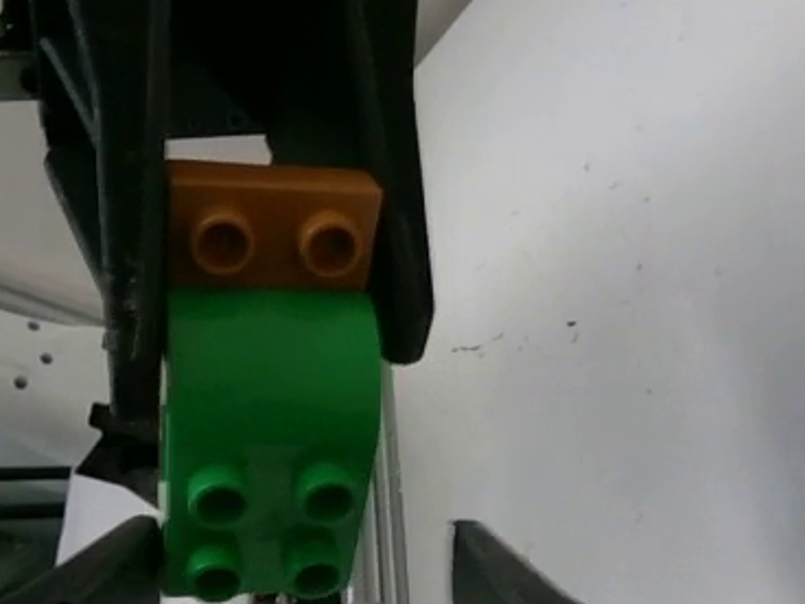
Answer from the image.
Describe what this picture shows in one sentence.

A black gripper is holding an orange toy brick and a curved green toy brick together above a pale, slightly marked surface.

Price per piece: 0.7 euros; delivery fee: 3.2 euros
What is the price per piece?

0.7 euros

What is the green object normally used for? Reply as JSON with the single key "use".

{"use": "building toy structures"}

